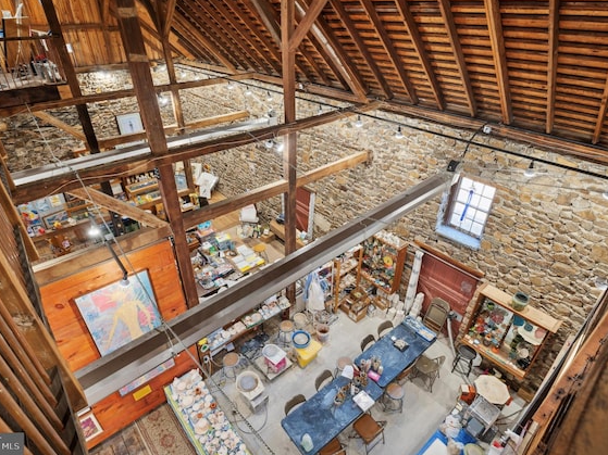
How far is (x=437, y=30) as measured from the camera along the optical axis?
5.02 m

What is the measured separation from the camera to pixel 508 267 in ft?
22.3

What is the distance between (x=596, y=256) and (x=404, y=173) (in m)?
3.65

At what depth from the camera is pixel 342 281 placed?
29.3 feet

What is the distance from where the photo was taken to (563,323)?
6.35 m

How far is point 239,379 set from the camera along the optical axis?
642 cm

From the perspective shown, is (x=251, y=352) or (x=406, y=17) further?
(x=251, y=352)

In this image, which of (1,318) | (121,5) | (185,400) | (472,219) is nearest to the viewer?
(1,318)

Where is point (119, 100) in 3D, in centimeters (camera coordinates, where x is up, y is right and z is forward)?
(449, -653, 1220)

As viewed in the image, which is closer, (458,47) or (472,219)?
(458,47)

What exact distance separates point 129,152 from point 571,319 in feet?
28.4

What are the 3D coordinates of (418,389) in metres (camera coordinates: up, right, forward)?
(-3.31, 2.33, 7.22)

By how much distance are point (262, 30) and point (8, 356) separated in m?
7.78

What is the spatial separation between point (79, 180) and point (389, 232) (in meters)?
6.47

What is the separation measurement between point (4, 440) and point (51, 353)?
839 mm

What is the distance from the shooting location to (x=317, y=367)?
7510 millimetres

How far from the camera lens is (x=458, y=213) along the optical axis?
745 centimetres

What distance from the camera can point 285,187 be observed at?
6.95m

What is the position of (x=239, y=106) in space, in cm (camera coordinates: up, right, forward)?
(404, -216, 1167)

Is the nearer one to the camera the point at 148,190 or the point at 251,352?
the point at 251,352

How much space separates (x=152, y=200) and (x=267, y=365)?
243 inches

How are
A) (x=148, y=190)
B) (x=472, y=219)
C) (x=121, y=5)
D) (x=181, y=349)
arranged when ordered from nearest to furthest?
(x=181, y=349)
(x=121, y=5)
(x=472, y=219)
(x=148, y=190)

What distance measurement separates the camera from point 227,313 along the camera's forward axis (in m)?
3.39
